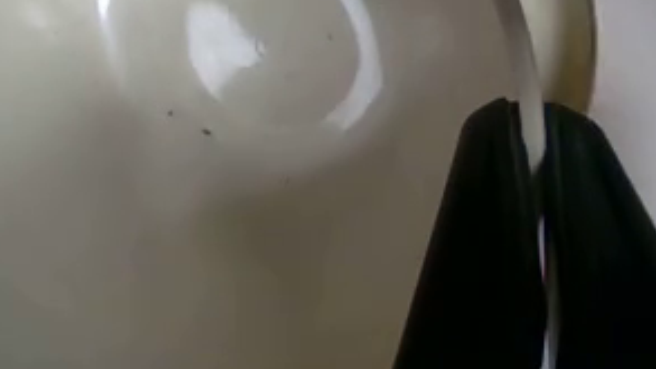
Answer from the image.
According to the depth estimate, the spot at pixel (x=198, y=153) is 199 millimetres from the camera.
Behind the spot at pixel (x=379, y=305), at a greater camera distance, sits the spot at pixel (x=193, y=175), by 34 millimetres.
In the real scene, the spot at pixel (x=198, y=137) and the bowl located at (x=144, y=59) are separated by 23 millimetres, point to point.
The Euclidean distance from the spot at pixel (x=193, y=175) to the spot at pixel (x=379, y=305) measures 64 millimetres.
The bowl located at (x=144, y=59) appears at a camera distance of 195 millimetres.
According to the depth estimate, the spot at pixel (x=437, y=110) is 158 millimetres from the camera.
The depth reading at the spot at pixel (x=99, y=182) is 198 millimetres.
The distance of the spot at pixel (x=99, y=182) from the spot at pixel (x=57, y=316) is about 34 millimetres.
